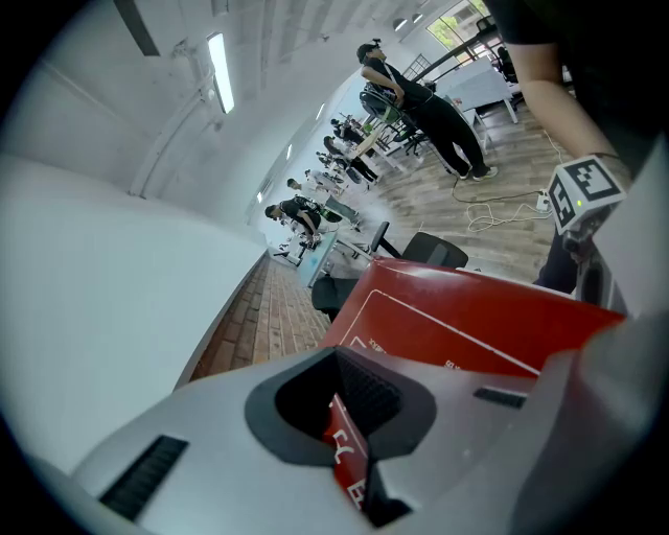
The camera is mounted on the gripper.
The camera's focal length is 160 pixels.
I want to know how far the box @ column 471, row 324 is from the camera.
0.06 meters
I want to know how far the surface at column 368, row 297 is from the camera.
0.15 meters
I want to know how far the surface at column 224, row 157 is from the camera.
2.28 meters
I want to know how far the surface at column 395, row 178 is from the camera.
2.56 meters
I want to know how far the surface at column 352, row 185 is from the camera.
3.54 meters
